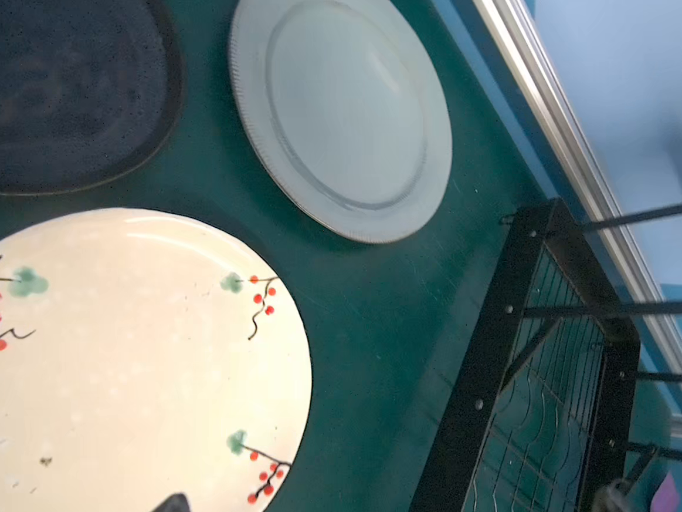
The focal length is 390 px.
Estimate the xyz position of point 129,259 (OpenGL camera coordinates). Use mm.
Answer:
(-118, -3, -241)

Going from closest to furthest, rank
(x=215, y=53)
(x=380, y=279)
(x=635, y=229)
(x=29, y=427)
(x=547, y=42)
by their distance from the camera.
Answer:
(x=29, y=427)
(x=215, y=53)
(x=380, y=279)
(x=547, y=42)
(x=635, y=229)

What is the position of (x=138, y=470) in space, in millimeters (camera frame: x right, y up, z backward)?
(-113, -114, -233)

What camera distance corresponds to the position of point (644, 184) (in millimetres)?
449

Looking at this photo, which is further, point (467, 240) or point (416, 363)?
point (467, 240)

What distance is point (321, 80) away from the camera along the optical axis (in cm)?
34.3

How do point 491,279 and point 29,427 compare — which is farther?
point 491,279

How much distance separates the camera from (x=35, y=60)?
9.28 inches

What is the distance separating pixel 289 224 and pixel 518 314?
0.22 meters

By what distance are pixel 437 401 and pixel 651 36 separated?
39.0cm

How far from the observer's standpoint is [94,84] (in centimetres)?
24.9

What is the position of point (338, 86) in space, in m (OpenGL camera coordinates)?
(0.000, 0.136, -0.353)

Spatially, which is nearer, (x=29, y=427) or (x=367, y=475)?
(x=29, y=427)

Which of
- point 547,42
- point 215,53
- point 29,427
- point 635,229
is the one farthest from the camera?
point 635,229

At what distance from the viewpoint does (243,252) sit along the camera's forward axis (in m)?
0.27

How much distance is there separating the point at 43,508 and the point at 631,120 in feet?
1.89

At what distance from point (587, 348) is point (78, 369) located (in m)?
0.58

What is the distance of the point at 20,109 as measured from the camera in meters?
0.23

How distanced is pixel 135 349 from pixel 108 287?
0.118ft

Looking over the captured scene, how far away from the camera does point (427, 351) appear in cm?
37.1

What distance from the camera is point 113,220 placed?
0.771 ft

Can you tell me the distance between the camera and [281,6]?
1.056ft

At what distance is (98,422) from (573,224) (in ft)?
1.52
